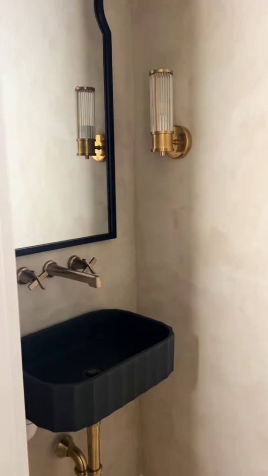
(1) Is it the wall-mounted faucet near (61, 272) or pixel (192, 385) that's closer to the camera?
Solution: It's the wall-mounted faucet near (61, 272).
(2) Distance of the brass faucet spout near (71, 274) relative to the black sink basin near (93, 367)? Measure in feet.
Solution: 1.0 ft
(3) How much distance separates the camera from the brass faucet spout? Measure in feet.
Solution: About 5.4 ft.
